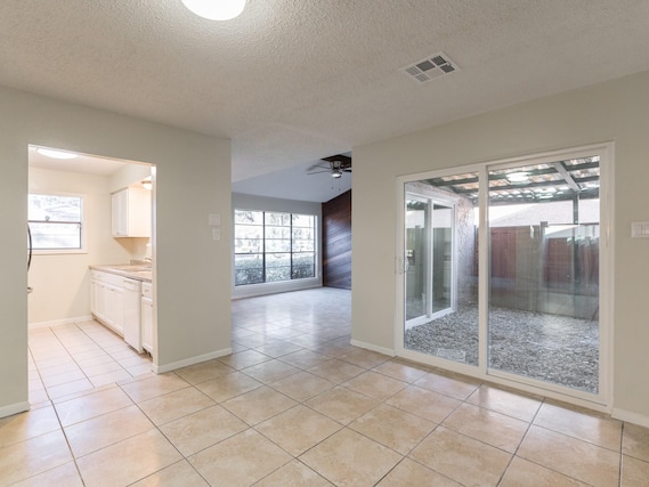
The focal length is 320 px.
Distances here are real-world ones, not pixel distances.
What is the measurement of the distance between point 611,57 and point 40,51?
144 inches

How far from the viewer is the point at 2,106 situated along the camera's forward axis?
2409mm

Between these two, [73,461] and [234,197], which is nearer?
[73,461]

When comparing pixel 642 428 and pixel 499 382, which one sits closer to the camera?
pixel 642 428

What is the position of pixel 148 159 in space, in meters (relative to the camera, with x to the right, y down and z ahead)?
(-1.75, -0.84, 3.17)

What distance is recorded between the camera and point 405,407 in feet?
8.45

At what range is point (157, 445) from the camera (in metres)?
2.07

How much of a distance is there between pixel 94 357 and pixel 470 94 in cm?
467

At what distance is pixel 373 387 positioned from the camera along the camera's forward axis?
294 cm

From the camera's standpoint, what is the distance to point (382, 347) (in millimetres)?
3851

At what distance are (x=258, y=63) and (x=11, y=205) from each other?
7.20 feet

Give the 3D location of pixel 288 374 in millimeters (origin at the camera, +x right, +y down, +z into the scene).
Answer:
(-368, 1305, 3205)

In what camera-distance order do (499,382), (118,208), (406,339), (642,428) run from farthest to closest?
1. (118,208)
2. (406,339)
3. (499,382)
4. (642,428)

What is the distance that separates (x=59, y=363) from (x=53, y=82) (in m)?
2.85

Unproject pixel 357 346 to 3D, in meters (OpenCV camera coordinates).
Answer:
(0.41, 1.29, 4.07)

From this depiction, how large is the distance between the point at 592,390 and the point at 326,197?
7.85m

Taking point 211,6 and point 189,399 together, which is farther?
point 189,399

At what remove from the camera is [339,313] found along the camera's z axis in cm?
618

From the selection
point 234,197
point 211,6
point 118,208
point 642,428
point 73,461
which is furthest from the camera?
point 234,197

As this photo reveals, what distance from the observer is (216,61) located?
6.99 ft

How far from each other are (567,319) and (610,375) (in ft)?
1.67

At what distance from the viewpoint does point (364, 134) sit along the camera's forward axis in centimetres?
362

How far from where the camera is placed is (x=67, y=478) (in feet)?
5.78
